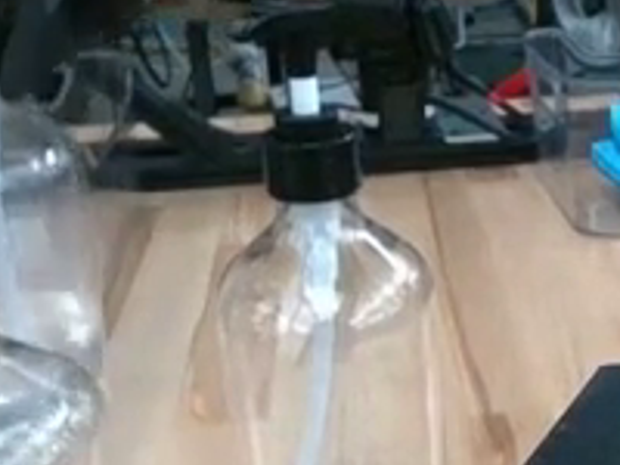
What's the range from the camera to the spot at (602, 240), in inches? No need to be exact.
Estimated at 24 inches.

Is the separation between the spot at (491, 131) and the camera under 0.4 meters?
nope

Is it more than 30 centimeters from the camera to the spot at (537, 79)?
yep

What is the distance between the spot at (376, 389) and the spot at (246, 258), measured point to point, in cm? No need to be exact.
Around 6 centimeters, point to point.

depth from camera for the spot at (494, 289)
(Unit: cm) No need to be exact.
It's 58 centimeters away.

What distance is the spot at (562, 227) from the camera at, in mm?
650 millimeters or so.

